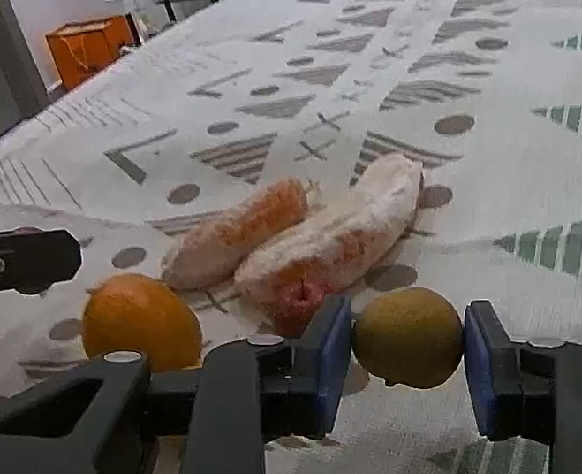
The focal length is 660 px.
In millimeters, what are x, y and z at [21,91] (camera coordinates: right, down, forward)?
(-1225, -603, 2732)

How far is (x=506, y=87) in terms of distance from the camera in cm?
29.9

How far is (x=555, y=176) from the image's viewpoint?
0.792 feet

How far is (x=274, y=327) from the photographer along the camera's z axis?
0.220 m

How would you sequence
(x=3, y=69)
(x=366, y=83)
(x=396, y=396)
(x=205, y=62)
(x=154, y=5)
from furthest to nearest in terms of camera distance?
(x=3, y=69) → (x=154, y=5) → (x=205, y=62) → (x=366, y=83) → (x=396, y=396)

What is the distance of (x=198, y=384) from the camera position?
88mm

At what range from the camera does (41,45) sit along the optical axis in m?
2.706

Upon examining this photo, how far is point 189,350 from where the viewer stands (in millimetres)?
206

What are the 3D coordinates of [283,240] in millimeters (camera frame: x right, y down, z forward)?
(-3, 1, 244)

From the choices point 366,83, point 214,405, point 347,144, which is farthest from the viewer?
point 366,83

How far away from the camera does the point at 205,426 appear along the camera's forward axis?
0.077m

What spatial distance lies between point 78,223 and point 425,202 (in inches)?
7.13

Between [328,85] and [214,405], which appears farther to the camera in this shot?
[328,85]

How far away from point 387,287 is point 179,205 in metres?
0.132

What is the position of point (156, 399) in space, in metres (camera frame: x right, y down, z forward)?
(-0.020, 0.024, 0.094)

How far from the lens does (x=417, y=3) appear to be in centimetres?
44.7

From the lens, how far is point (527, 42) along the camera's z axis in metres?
0.340

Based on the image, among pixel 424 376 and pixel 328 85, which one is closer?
pixel 424 376

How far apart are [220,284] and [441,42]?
8.24 inches

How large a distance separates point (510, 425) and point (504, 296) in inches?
4.61

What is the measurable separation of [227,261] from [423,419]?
0.351 ft

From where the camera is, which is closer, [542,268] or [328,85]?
[542,268]

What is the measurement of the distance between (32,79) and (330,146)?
2725 millimetres
